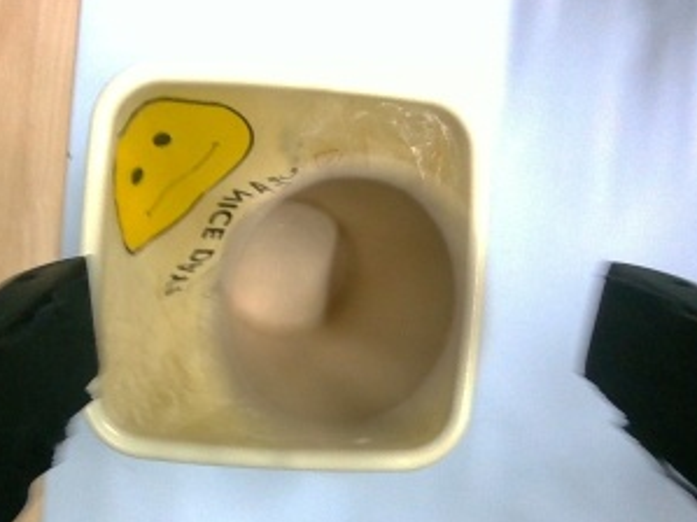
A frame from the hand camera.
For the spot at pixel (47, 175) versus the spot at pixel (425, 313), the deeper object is the spot at pixel (47, 175).
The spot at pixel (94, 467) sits 33 cm from the camera.
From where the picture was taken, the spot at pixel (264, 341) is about 32 cm away.
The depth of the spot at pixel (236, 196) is 28 cm.
